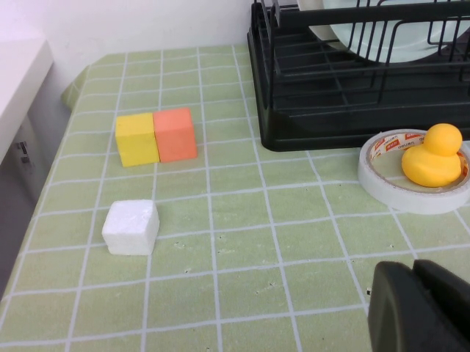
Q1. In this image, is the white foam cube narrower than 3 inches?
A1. Yes

